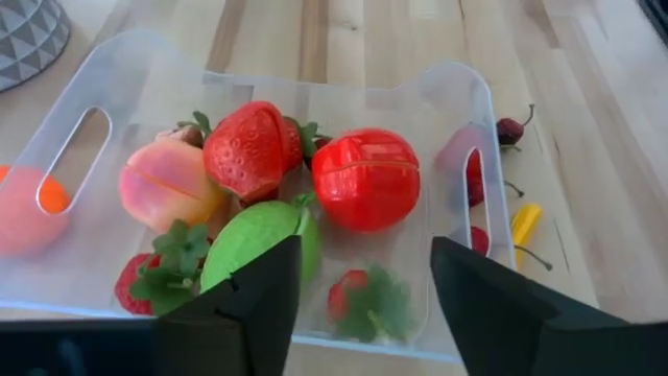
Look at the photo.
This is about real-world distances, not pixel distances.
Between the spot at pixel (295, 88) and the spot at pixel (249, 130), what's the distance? ~0.113 metres
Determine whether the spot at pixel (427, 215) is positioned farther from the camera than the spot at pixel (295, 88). no
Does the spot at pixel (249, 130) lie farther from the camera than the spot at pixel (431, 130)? no
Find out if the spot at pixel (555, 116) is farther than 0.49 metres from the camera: no
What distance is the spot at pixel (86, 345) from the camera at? ~0.035 metres
